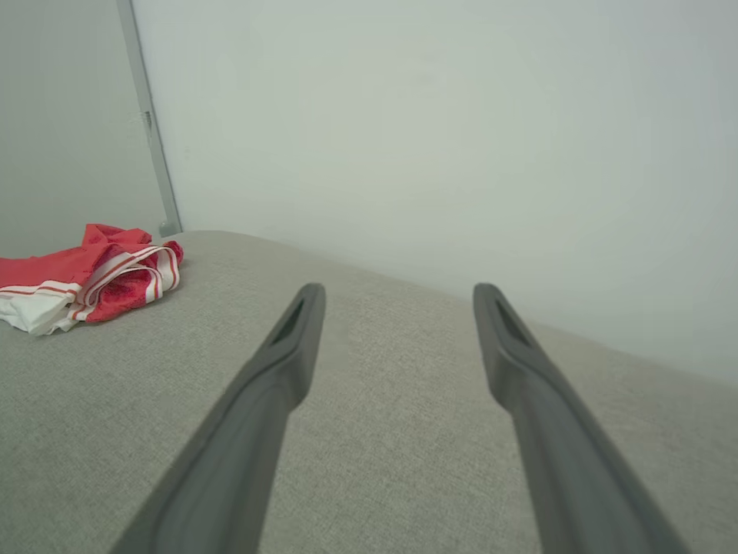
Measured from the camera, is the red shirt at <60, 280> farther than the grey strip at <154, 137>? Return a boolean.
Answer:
False
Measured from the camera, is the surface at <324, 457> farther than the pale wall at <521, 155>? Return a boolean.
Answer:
False
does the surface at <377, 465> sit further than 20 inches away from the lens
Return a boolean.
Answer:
False
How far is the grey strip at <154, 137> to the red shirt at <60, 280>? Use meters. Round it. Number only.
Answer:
0.66
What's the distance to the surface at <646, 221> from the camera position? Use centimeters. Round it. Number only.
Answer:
45
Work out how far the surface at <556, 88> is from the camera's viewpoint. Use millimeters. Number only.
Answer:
459
